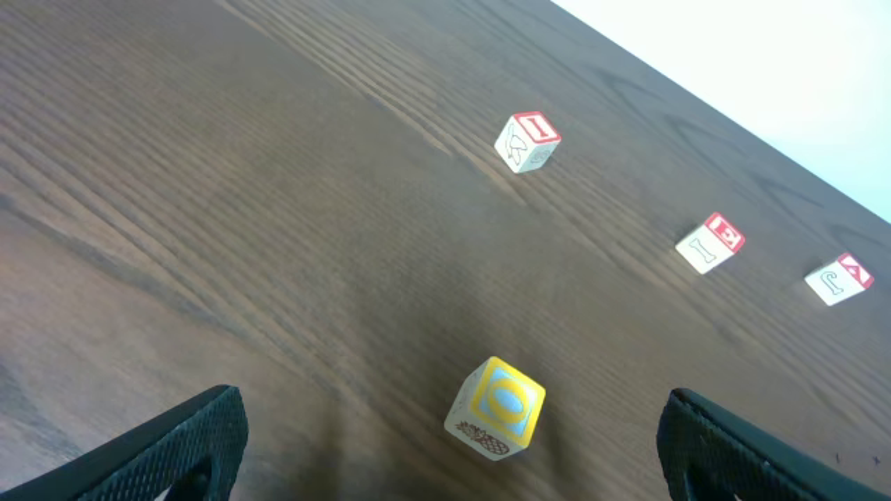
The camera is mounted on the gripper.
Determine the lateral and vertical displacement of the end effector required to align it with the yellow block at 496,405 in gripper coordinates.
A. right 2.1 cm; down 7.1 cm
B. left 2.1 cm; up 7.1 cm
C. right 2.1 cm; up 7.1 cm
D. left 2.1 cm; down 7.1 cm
A.
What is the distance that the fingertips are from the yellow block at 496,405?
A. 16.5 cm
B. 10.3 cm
B.
